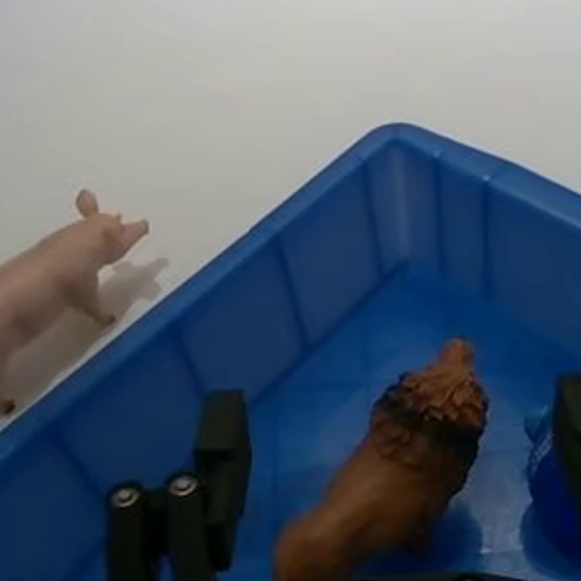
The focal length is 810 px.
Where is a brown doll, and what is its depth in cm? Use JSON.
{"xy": [391, 477], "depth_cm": 23.1}
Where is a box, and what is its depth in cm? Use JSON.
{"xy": [301, 297], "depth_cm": 30.6}
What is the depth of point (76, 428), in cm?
24.3
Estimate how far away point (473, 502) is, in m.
0.275
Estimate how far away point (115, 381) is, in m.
0.248
